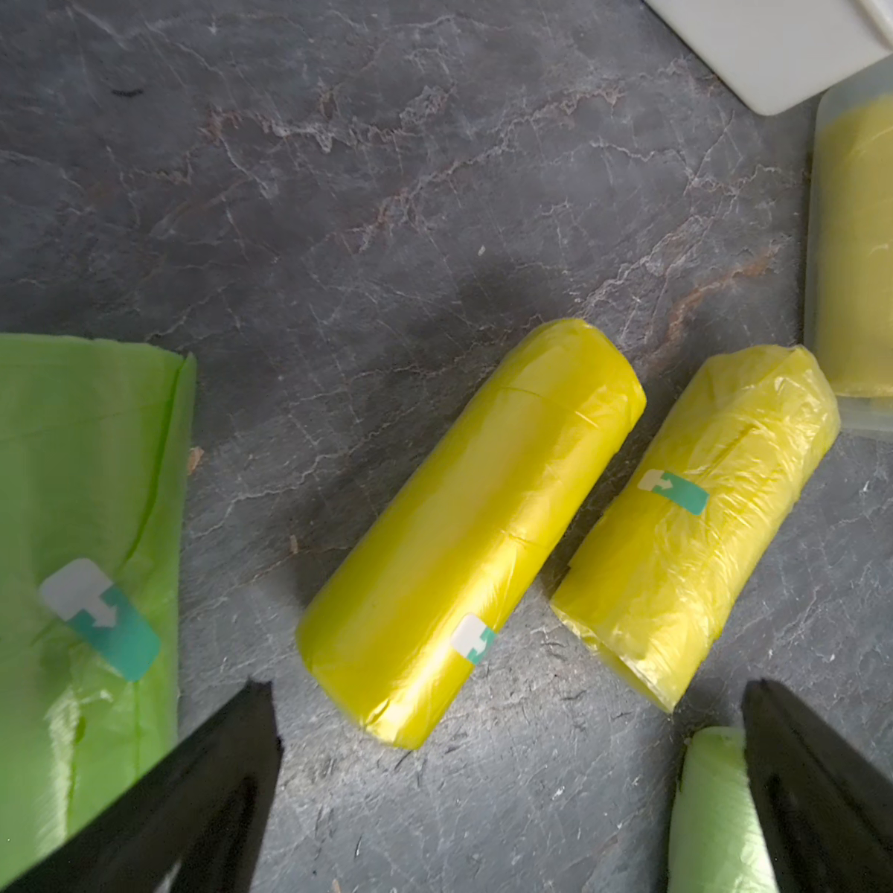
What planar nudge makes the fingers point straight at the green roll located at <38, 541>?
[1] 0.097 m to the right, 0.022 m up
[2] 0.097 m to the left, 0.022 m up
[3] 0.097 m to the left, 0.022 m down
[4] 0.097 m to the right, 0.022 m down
2

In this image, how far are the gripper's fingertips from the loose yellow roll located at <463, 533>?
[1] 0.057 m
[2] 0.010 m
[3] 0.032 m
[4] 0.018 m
1

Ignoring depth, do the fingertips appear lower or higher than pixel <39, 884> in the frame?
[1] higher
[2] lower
1

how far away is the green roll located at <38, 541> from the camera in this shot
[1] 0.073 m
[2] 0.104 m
2

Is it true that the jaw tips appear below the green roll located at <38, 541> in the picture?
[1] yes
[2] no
1

